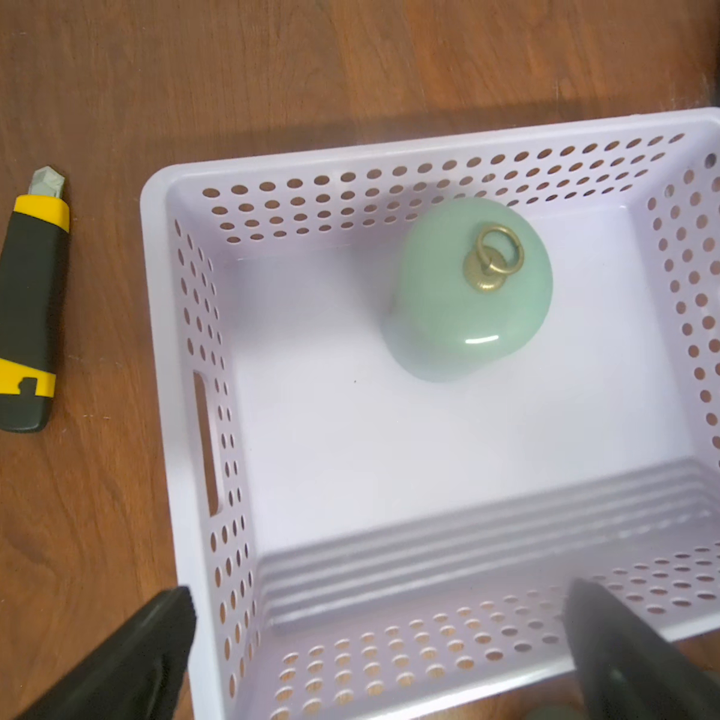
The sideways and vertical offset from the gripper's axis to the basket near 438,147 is 3.0 centimeters to the right and 8.8 centimeters up.
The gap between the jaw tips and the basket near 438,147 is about 20.5 centimeters.
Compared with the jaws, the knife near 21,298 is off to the left.
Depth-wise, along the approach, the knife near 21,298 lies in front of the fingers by 17.7 centimeters.
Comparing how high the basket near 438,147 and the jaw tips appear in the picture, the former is higher.
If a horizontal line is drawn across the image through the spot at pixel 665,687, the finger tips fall above it.
